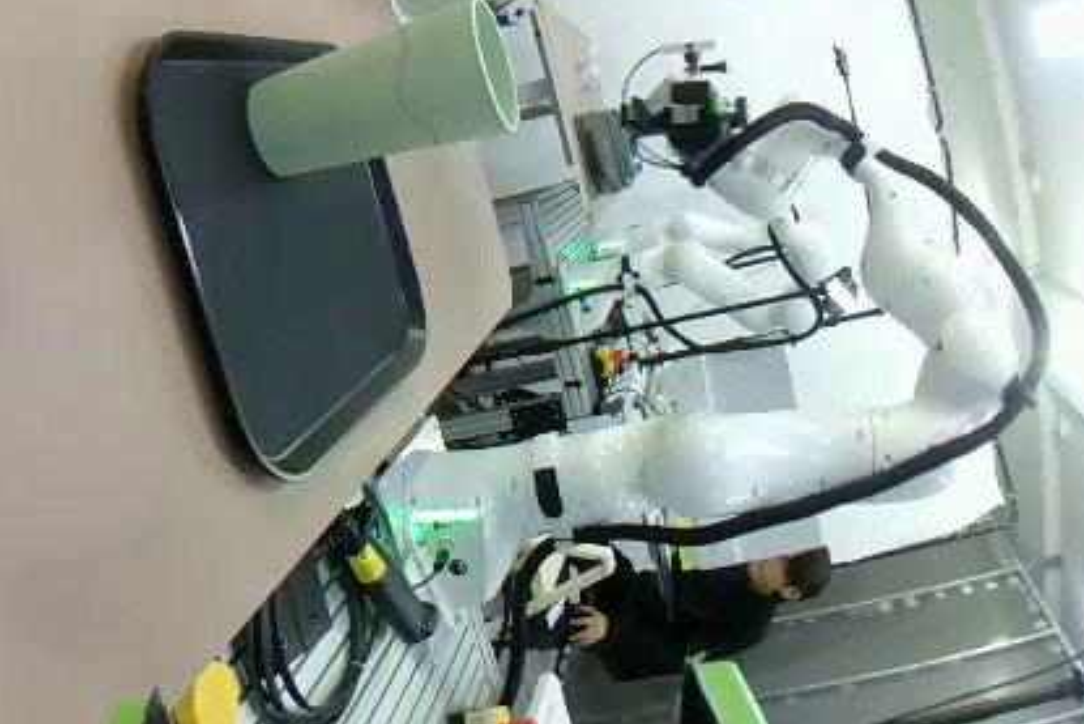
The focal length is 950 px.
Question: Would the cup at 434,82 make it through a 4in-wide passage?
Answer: Yes.

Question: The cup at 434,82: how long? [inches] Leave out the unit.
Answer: 6.5

